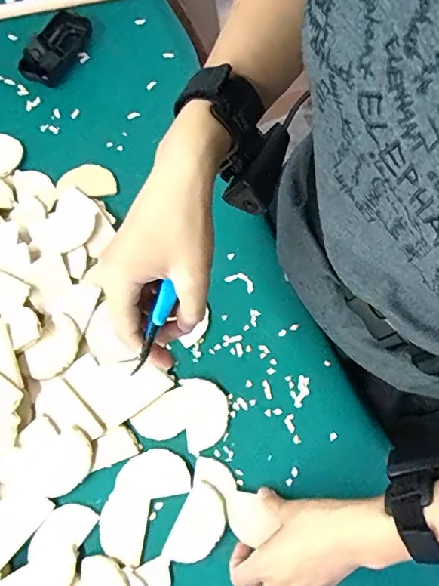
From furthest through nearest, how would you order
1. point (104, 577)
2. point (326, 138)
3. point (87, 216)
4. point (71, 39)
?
point (71, 39), point (87, 216), point (104, 577), point (326, 138)

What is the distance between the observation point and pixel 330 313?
0.38m

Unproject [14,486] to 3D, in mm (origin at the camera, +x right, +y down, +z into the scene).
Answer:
(-185, 178, 475)

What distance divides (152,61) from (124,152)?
13.8 cm

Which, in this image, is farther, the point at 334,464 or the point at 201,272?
the point at 334,464

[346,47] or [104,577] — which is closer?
[346,47]

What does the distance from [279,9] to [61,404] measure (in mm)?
397

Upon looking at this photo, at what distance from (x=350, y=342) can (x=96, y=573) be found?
31.3 centimetres

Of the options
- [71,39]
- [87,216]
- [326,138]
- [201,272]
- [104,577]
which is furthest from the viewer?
[71,39]

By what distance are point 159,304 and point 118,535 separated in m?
0.28

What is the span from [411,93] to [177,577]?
0.45 m

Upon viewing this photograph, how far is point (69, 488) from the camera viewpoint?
0.48 meters

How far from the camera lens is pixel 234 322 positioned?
516mm

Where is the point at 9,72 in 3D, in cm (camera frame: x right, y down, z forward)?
(-26.4, -28.3, 64.1)

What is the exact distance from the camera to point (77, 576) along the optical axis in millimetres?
457

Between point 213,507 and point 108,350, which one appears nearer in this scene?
point 213,507

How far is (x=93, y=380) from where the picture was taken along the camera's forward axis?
1.629ft

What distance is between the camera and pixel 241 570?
1.319ft

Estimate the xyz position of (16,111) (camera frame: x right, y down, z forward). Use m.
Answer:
(-0.249, -0.228, 0.627)

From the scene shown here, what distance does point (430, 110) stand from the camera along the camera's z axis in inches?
6.87

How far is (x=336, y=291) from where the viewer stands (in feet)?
1.21

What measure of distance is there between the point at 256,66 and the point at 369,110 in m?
0.14

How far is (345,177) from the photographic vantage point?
0.837ft
